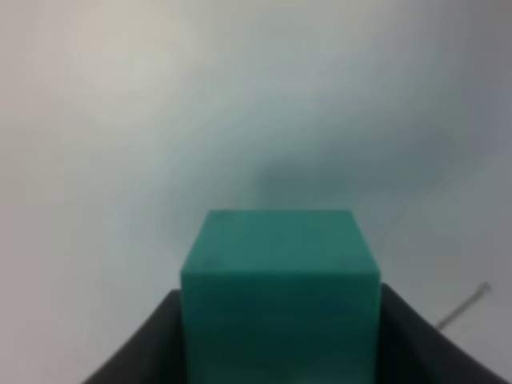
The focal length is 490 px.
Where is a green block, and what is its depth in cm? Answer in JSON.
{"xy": [282, 284], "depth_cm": 11.4}
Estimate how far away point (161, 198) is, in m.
0.17
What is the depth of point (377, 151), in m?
0.16
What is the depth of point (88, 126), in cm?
15.8
